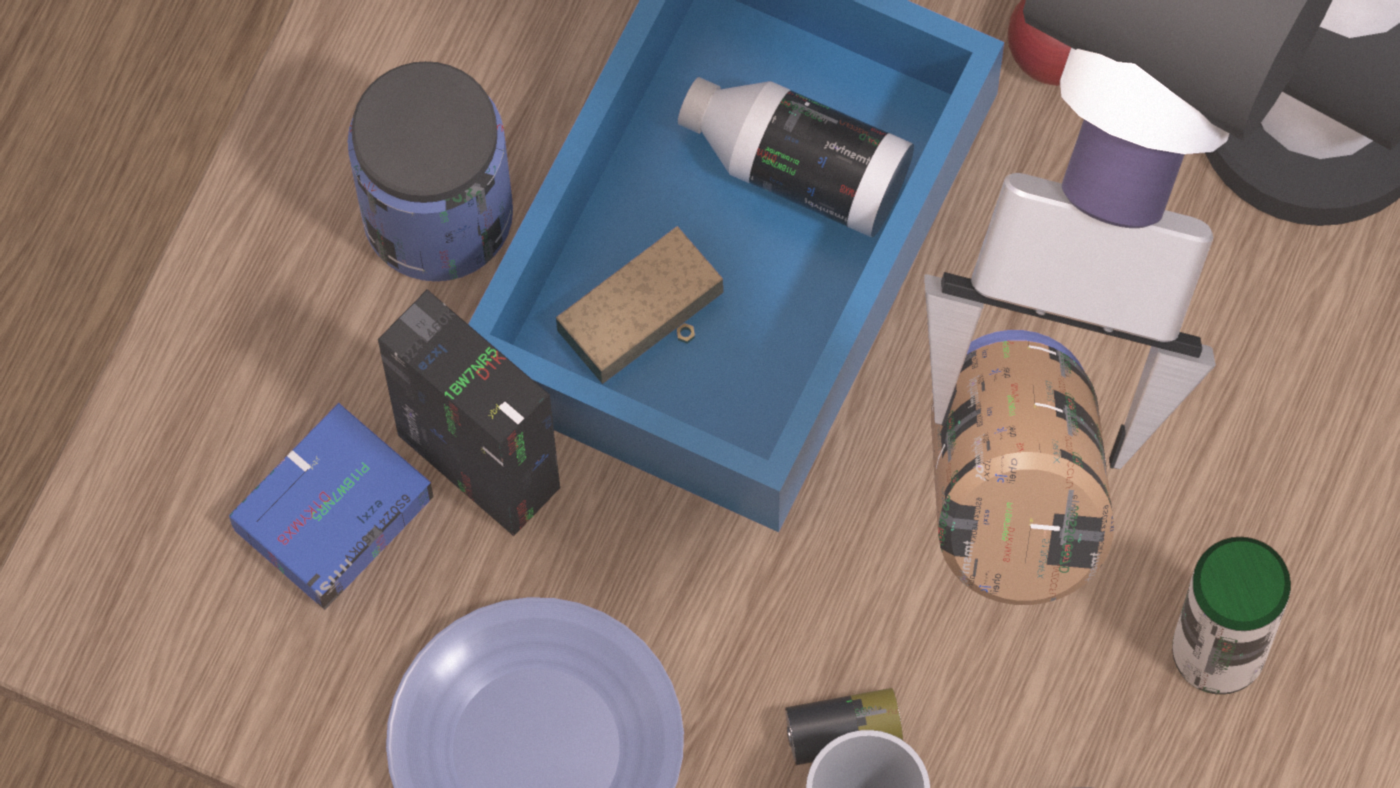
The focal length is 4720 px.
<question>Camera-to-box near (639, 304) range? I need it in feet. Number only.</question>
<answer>9</answer>
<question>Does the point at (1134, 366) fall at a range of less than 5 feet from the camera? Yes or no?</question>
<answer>no</answer>
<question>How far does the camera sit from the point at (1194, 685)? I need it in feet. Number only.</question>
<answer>9</answer>
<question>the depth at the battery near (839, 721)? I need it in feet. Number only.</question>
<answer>9</answer>
